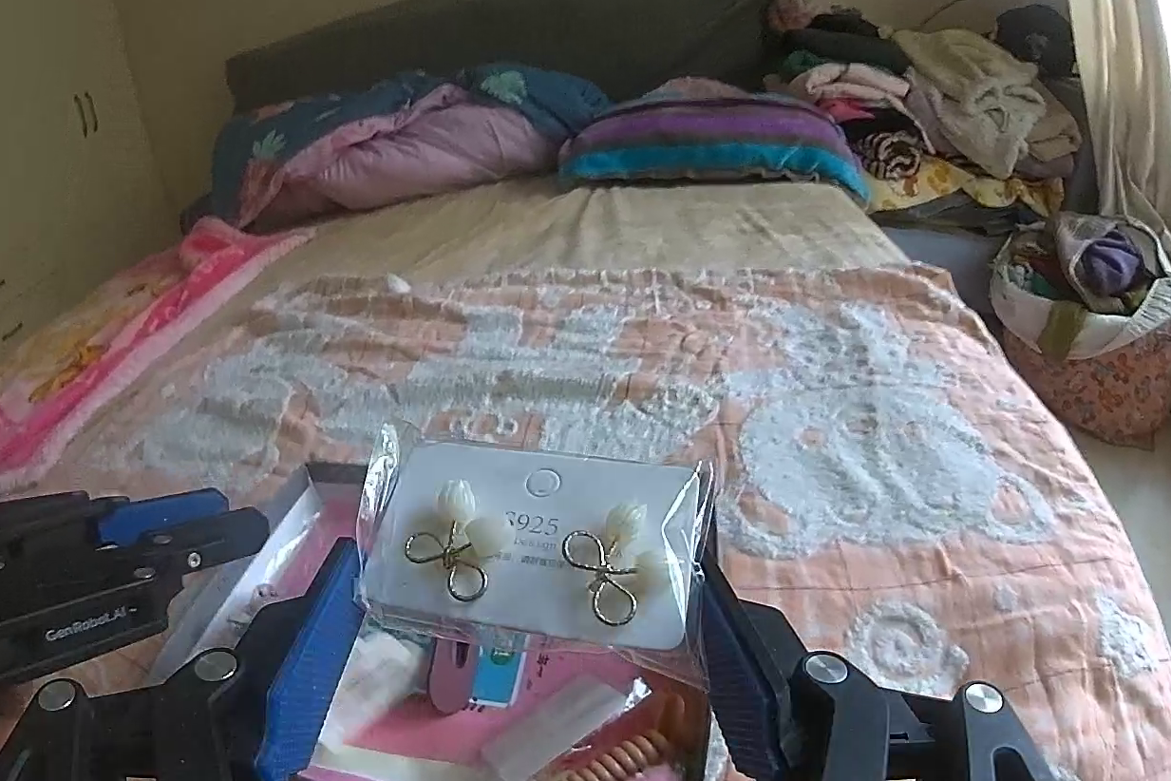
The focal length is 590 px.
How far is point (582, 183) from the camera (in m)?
1.148
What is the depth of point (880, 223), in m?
1.229
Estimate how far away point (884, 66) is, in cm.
119.4
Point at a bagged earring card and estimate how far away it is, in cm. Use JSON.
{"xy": [496, 546], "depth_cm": 11.5}
